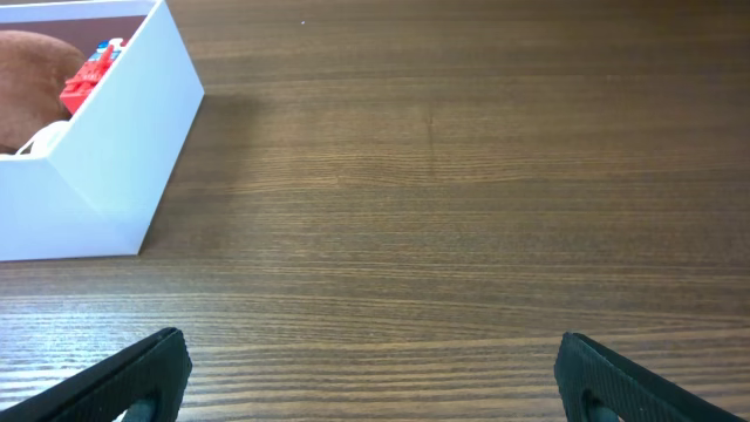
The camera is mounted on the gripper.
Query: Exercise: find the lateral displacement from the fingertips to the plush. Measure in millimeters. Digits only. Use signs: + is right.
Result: -247
